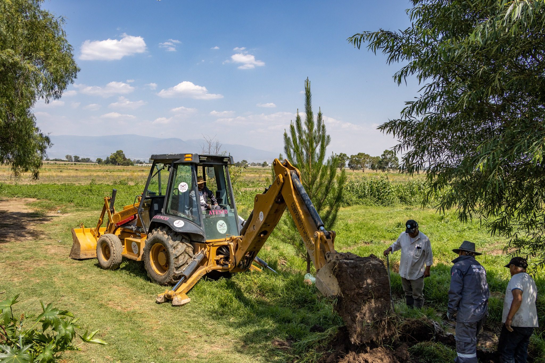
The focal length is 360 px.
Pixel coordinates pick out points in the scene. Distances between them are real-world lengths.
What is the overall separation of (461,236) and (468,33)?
9287 millimetres

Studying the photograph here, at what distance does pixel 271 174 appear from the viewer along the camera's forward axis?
780cm

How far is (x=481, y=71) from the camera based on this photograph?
13.3 ft

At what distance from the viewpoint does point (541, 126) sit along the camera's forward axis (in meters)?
3.43

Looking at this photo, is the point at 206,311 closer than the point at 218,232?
Yes

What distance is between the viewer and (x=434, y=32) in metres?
4.73

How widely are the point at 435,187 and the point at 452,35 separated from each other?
6.65ft

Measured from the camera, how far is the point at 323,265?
14.1 feet

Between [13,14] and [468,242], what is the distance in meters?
13.2

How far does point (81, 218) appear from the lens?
16.3 metres

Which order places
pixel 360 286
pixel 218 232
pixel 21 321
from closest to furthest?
pixel 21 321 → pixel 360 286 → pixel 218 232

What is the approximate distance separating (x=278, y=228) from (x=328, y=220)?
1.08m

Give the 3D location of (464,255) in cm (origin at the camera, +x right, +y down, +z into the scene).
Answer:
(238, 92, 449)

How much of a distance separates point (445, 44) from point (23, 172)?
48.4ft

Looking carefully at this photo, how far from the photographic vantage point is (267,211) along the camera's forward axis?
18.6 ft

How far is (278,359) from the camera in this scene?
4.46 metres

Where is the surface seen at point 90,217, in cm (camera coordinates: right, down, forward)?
(-813, 163, 1622)

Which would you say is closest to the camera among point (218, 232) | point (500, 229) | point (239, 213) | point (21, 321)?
point (21, 321)

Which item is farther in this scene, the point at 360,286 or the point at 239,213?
the point at 239,213

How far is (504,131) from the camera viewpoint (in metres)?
3.81

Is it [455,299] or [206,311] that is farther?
[206,311]

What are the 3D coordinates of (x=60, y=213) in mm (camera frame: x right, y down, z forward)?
(-10538, 1586, 18000)

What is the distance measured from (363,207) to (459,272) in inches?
700
